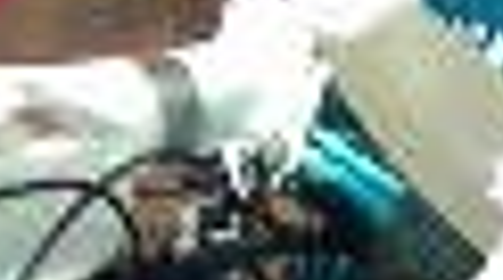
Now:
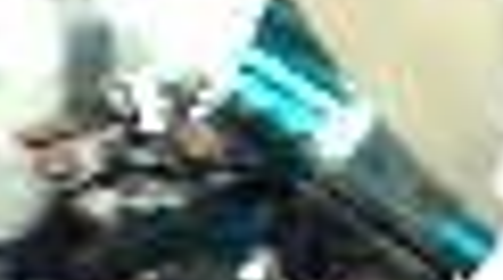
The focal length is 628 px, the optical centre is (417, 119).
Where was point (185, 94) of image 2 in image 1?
[265, 164]
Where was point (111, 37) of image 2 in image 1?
[204, 111]
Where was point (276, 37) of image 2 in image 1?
[335, 116]
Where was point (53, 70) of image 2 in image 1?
[160, 130]
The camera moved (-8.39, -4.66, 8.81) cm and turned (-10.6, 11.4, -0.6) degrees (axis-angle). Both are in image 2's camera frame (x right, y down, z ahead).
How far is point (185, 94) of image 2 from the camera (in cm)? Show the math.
Match in image 1: (265, 164)
Lens distortion: too large to triangulate
Depth ≈ 49.8 cm
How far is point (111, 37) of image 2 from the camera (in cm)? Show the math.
Match in image 1: (204, 111)
Lens distortion: too large to triangulate
Depth ≈ 36.0 cm
